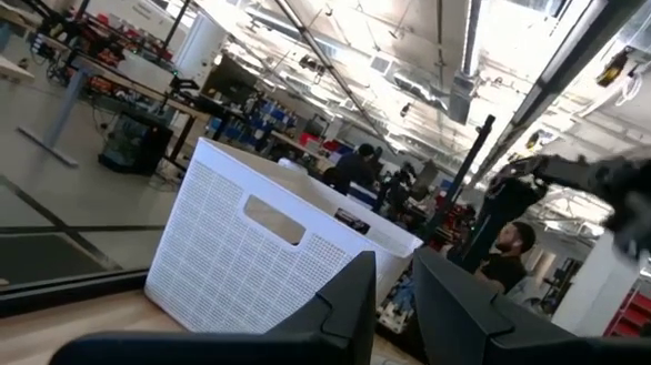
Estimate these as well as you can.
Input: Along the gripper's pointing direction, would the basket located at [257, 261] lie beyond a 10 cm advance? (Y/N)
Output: Y.
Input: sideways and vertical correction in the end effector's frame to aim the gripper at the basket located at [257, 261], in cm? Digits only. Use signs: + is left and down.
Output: [12.9, 15.3]
